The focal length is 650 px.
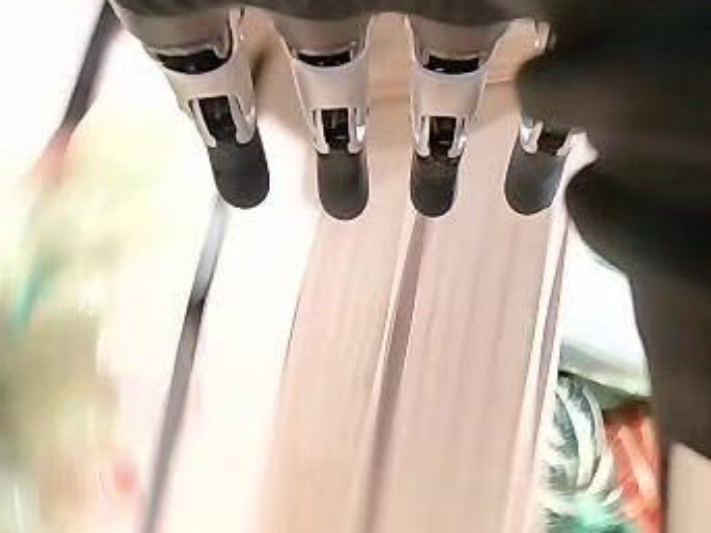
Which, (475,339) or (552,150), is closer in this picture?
(552,150)

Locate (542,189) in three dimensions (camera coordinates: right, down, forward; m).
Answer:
(0.047, -0.019, 0.163)

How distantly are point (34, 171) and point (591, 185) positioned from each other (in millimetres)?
209

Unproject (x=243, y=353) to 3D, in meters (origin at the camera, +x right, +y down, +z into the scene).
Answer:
(-0.052, 0.041, 0.304)

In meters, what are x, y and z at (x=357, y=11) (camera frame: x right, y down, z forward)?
(0.000, -0.031, 0.085)

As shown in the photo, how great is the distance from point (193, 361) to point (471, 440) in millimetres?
126

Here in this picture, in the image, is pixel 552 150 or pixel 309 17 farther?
pixel 552 150

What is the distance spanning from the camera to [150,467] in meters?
0.270

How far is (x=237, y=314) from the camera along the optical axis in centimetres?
30.2

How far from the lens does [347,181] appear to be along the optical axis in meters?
0.179

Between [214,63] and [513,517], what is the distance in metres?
0.206

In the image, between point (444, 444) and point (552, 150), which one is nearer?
point (552, 150)

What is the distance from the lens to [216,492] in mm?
295

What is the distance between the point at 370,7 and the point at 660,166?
4.5 cm

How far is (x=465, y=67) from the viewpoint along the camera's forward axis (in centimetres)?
14.0

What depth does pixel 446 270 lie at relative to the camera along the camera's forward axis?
308mm

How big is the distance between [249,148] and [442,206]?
59 mm

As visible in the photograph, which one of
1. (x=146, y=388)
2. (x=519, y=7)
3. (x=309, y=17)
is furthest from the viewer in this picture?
(x=146, y=388)

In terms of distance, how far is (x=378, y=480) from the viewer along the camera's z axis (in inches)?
11.46

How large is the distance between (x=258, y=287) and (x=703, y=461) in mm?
257

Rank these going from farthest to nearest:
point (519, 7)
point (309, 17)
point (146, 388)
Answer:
1. point (146, 388)
2. point (309, 17)
3. point (519, 7)

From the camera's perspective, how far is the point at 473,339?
0.289 m

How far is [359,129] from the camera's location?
0.547ft
